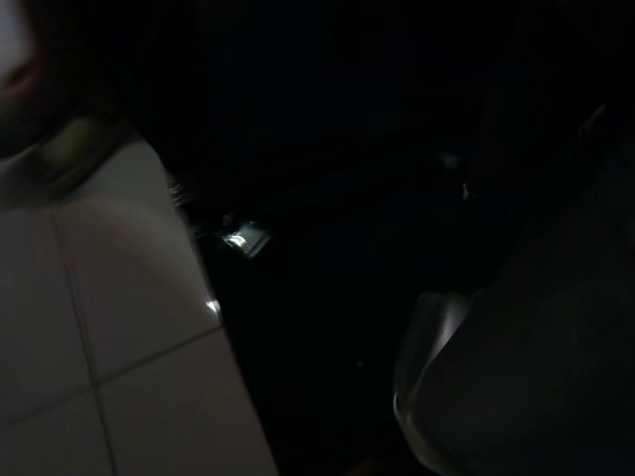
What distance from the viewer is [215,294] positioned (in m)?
0.54

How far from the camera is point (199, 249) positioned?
54.9cm

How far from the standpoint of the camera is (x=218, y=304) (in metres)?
0.53
